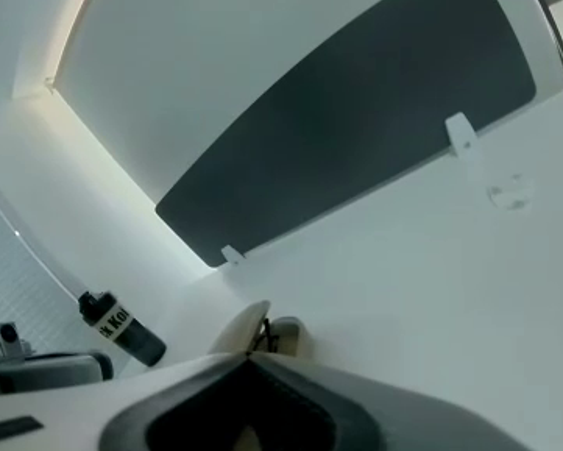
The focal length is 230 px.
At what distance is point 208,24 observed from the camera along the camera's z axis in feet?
1.533

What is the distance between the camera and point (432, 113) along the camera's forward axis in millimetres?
317

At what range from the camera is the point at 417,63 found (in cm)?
28.3

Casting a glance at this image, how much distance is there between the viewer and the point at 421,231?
272 mm

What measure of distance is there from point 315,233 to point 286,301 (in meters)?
0.158

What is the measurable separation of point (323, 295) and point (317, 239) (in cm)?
14.3

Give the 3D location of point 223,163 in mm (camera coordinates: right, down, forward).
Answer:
(-113, -125, 449)

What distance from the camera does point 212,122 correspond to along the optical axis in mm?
607

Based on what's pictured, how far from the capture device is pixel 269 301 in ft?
1.176

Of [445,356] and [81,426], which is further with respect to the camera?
[445,356]

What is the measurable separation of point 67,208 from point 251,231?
62.9 centimetres

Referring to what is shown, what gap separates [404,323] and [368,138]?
28.5 centimetres

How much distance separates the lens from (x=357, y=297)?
26.1cm

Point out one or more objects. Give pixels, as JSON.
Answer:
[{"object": "case", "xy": [245, 325]}]

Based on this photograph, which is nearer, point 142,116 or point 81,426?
point 81,426

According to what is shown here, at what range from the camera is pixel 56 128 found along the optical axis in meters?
0.616

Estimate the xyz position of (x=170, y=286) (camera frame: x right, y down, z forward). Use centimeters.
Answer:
(-39.4, 21.9, 76.7)

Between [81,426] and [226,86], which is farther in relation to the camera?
[226,86]
